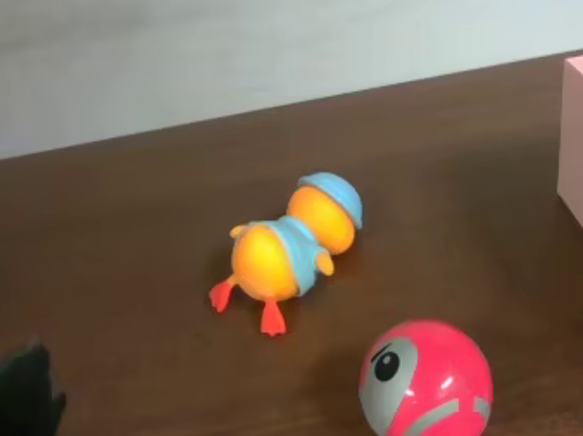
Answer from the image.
1. i wonder if the toy duck at [325, 204] is wider than 10 cm
no
2. How much is the distance from the toy duck at [325, 204] to the ball at [425, 383] in centimeters?
16.6
